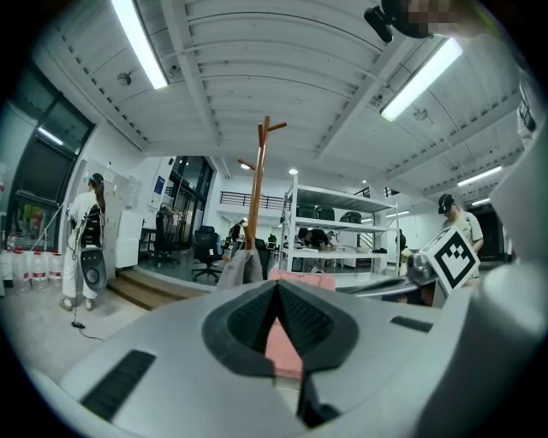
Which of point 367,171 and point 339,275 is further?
point 367,171

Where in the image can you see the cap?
(242, 266)

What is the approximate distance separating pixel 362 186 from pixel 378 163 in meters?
4.330

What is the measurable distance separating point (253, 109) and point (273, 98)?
333mm

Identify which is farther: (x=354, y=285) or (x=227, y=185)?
(x=227, y=185)

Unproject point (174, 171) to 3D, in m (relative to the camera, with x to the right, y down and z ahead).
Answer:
(-3.205, -1.516, 3.363)

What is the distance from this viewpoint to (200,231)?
2487 millimetres

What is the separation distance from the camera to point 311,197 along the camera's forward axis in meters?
1.819

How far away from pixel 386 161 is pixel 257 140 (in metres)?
2.712

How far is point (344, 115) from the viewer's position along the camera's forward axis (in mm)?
1298

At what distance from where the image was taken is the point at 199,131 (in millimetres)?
1835

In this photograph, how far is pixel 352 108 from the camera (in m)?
1.132

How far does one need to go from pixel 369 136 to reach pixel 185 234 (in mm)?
5942

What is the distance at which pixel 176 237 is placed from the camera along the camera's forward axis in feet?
12.653

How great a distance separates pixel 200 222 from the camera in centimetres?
512.4

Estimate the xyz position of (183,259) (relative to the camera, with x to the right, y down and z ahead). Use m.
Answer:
(-2.436, 1.091, 2.945)

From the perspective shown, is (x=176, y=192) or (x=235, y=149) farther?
(x=176, y=192)

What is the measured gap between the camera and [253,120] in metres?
1.661
